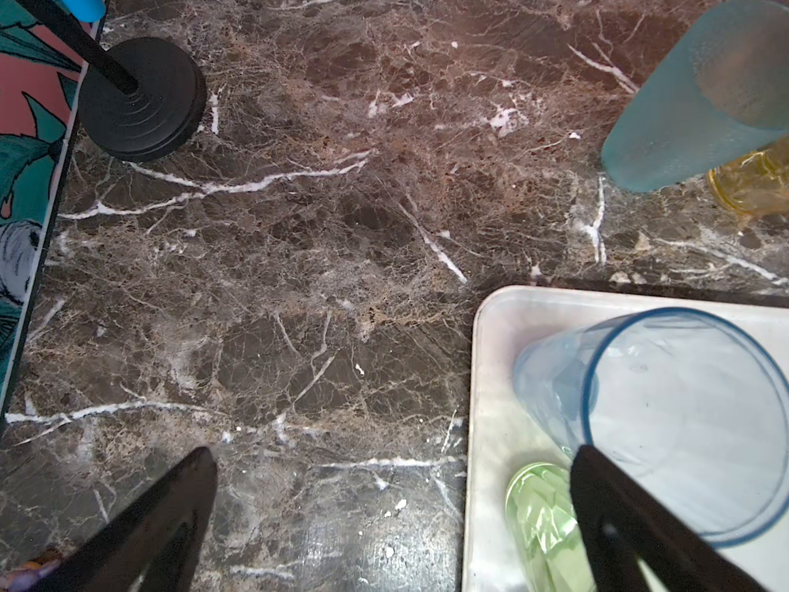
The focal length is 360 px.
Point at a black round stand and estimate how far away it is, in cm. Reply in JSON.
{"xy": [140, 125], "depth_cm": 31.9}
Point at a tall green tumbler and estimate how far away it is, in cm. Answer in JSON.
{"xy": [745, 80], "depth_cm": 19.8}
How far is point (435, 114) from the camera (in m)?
0.328
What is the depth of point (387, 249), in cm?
30.6
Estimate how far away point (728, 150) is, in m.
0.216
